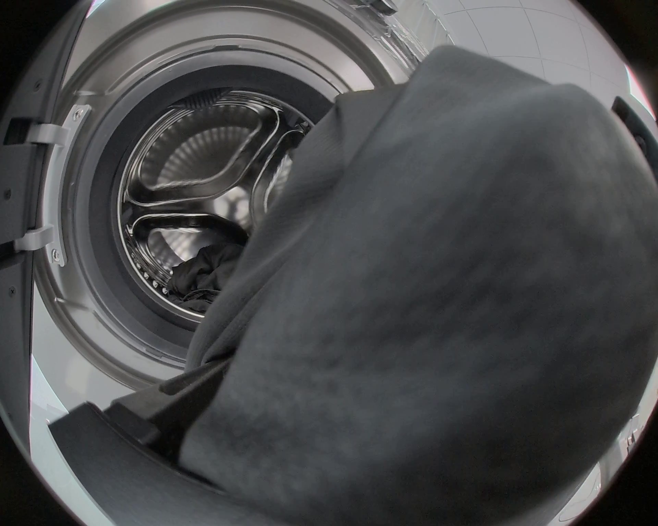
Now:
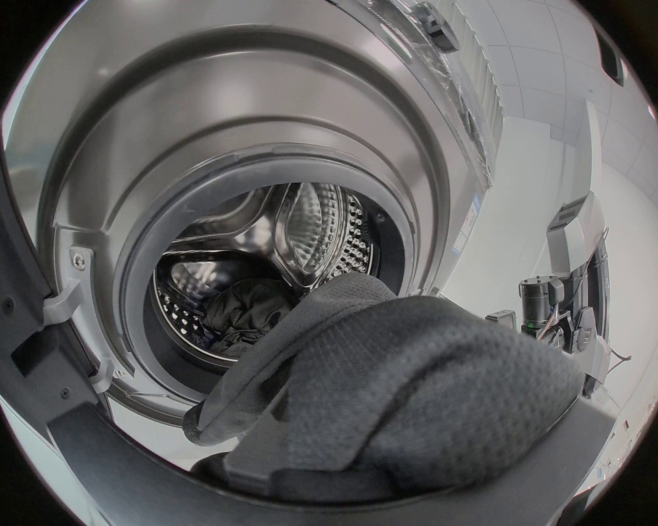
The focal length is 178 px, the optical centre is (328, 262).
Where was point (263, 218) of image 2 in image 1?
[243, 188]
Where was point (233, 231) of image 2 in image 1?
[213, 194]
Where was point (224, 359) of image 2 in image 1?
[173, 307]
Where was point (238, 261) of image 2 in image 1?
[215, 232]
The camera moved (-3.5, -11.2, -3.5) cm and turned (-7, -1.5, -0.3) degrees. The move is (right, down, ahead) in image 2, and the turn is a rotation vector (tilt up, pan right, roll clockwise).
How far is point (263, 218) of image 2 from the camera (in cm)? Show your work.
In image 1: (243, 188)
Lens distortion: too large to triangulate
Depth: about 36.4 cm
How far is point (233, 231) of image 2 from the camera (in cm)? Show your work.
In image 1: (213, 194)
Lens distortion: too large to triangulate
Depth: about 34.3 cm
